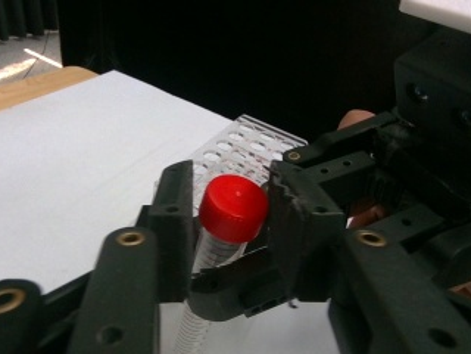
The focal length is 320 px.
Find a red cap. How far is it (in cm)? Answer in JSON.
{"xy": [234, 204], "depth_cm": 10.4}
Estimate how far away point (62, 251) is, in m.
0.266
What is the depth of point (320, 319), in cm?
25.7
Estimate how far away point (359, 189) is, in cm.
14.7
